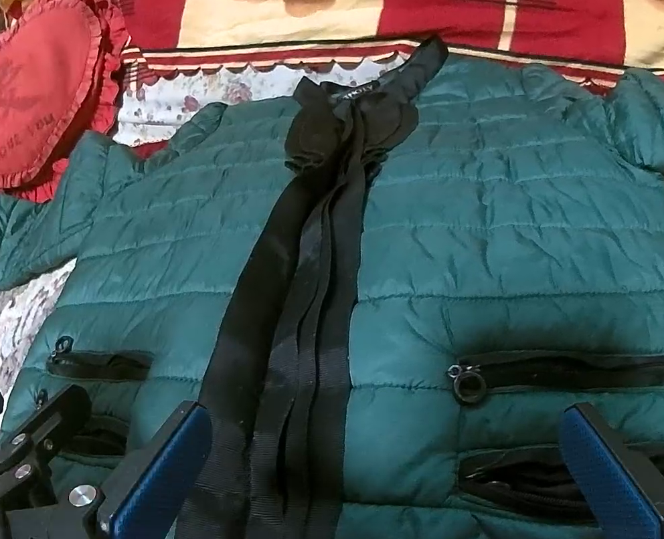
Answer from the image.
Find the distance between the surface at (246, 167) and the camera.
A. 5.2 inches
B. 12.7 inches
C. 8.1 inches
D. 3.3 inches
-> B
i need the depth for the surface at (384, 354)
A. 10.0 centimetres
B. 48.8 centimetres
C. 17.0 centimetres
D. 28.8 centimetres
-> C
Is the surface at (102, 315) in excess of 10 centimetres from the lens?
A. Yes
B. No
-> A
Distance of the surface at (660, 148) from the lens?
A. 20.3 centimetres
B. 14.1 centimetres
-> A
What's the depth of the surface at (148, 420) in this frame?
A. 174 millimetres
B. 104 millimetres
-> A
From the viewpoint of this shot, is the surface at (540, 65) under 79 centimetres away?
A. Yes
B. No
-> A
